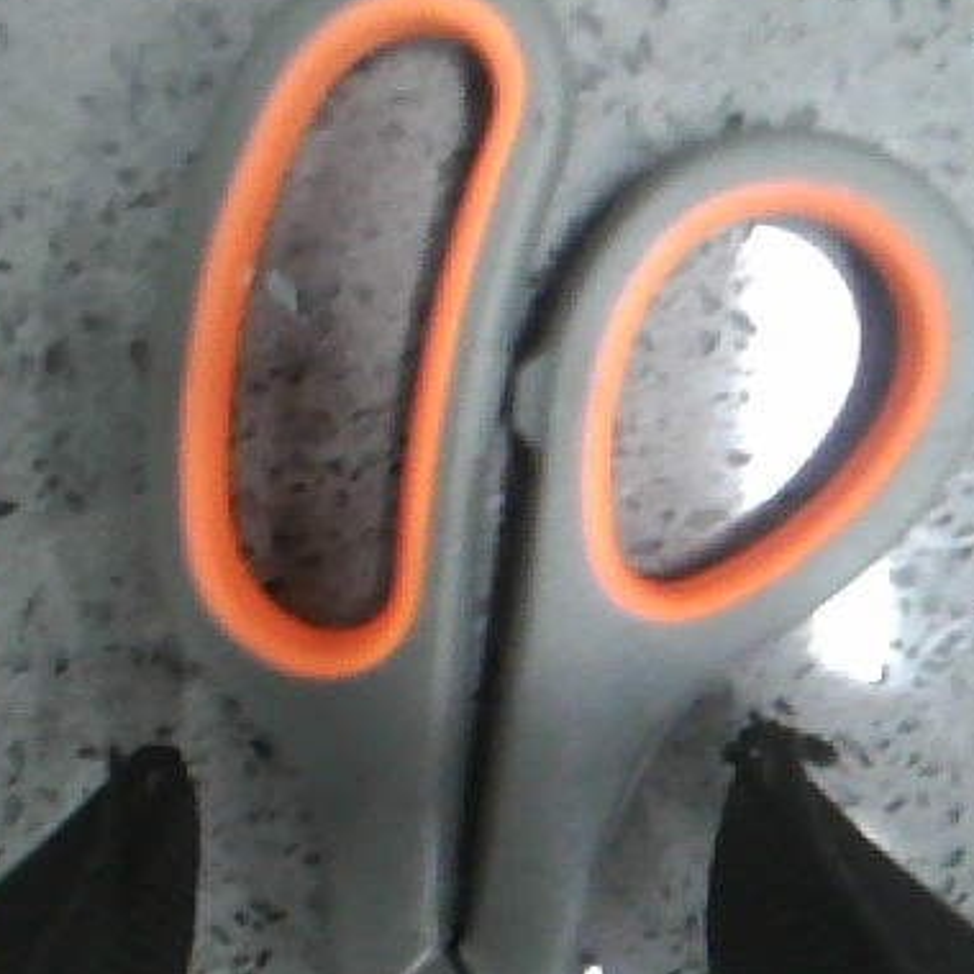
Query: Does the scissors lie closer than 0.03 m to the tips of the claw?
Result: Yes.
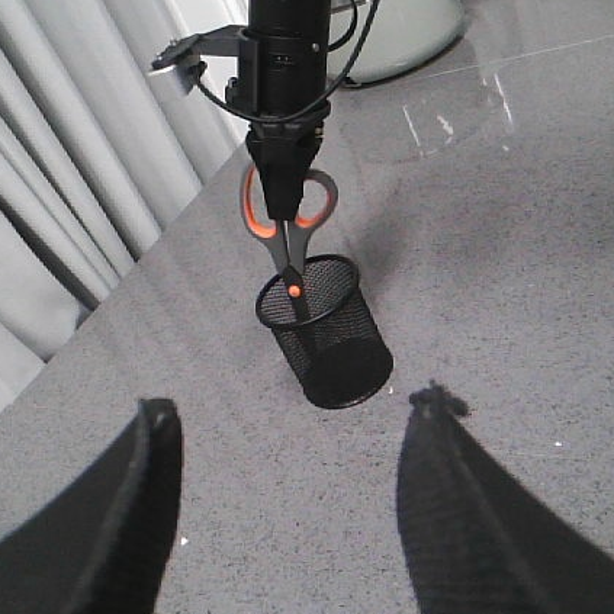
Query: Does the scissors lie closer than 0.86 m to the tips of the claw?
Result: Yes.
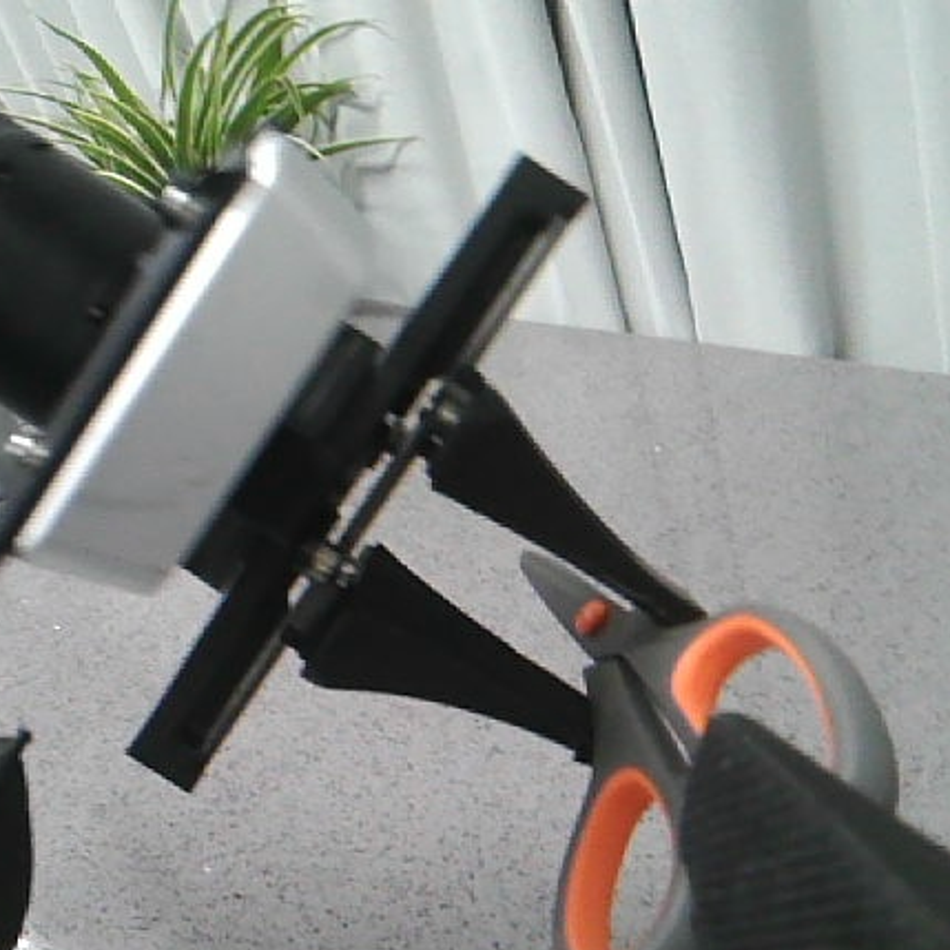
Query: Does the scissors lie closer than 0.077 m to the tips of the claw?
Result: No.
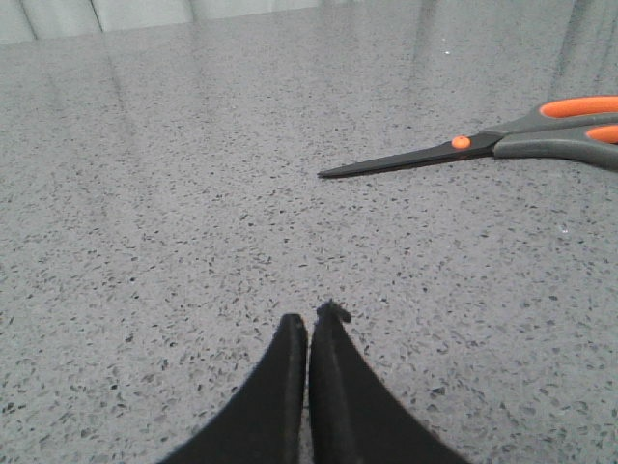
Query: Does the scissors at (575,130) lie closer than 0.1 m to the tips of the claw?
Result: No.
